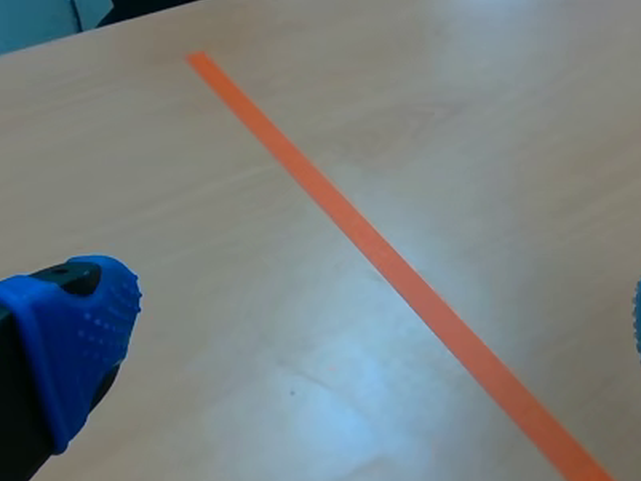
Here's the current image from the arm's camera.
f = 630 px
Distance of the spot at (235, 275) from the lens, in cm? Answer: 39.2cm.
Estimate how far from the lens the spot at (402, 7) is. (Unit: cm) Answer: 59.7cm.
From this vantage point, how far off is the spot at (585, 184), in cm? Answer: 43.8cm.
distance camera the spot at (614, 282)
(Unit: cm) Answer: 38.2cm.
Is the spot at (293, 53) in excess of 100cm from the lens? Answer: Nope.
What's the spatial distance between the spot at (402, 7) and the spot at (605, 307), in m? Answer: 0.359m.
